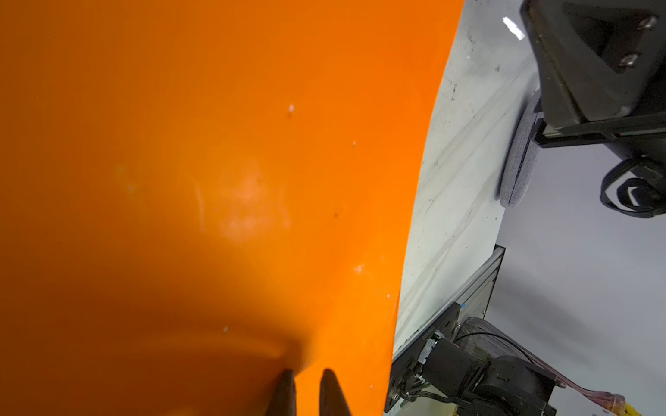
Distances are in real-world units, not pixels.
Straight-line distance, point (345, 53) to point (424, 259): 0.307 metres.
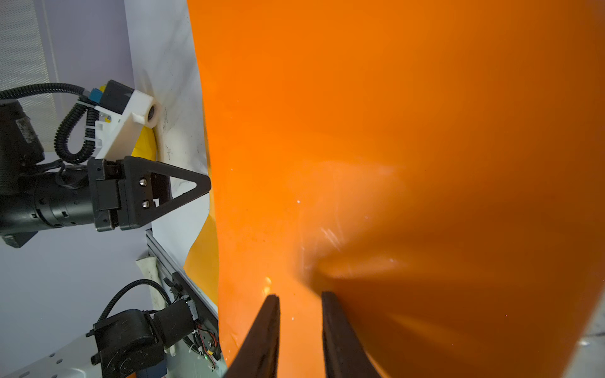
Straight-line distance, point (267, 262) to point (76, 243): 0.647 metres.
